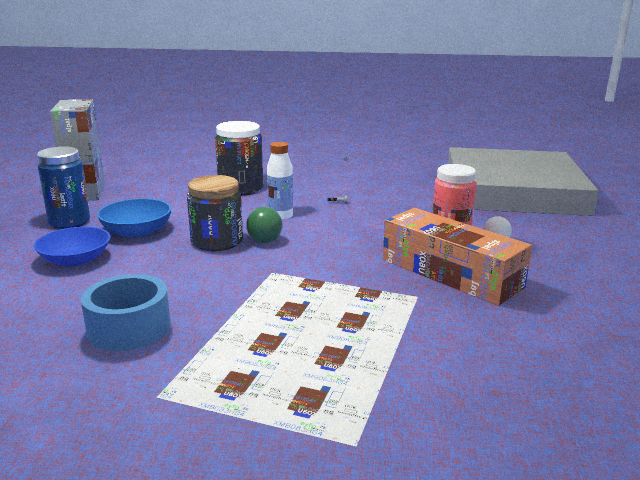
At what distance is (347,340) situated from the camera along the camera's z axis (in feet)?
2.37

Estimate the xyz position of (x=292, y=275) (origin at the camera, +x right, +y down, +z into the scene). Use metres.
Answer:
(-0.039, 0.050, 0.875)

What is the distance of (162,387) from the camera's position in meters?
0.64

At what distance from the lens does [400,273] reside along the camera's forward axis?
0.88m

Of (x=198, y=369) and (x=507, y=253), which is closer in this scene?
(x=198, y=369)

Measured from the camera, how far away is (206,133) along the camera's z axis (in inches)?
63.71

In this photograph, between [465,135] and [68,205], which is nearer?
[68,205]

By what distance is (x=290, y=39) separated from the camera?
3.20 metres

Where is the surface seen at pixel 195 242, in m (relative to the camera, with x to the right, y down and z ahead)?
(-0.191, 0.004, 0.947)

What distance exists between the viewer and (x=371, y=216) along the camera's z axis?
3.562 feet

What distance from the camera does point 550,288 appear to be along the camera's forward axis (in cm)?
84.5

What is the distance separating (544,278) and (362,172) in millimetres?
539

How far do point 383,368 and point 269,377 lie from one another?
0.12 meters

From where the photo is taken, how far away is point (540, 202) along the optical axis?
1.10 metres

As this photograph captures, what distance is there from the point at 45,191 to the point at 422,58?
7.738 ft

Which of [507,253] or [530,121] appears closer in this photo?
[507,253]

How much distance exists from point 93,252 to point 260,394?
388 millimetres
